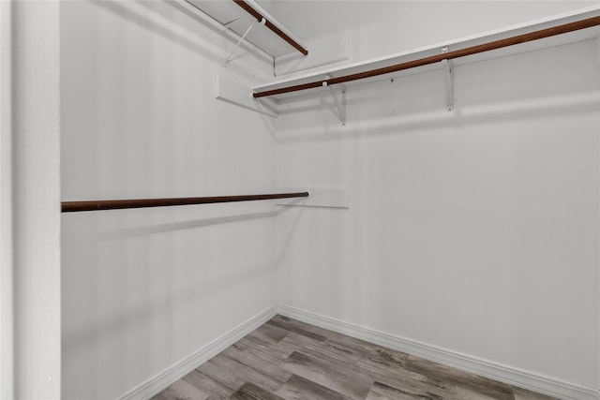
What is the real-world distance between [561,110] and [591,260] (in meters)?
0.74

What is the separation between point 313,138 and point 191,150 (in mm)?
893

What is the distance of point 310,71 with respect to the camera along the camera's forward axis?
2.08 metres

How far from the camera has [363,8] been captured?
1854mm

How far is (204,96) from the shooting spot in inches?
65.4

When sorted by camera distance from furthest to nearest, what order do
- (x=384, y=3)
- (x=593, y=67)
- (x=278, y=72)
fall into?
(x=278, y=72)
(x=384, y=3)
(x=593, y=67)

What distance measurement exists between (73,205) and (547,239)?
203 cm

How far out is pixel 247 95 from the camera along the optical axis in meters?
1.95

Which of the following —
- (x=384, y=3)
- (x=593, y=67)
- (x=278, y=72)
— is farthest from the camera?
(x=278, y=72)

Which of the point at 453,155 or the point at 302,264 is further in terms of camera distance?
the point at 302,264

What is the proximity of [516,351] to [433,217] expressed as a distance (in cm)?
80

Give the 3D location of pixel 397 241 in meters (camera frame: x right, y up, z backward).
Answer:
(0.62, -0.26, -1.79)

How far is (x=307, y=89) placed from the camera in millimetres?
1917

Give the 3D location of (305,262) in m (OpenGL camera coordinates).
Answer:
(0.04, -0.48, -2.15)

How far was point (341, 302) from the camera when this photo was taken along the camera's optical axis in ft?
6.57

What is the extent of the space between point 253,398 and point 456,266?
1292 mm

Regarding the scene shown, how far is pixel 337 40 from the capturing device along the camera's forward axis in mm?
1967

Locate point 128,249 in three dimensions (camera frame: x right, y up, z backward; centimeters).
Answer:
(-79, -23, -130)

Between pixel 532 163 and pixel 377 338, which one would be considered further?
pixel 377 338

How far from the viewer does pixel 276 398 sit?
137 centimetres

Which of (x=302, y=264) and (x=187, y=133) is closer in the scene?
(x=187, y=133)

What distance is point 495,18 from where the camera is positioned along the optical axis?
149 cm

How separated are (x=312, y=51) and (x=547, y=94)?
1442 millimetres
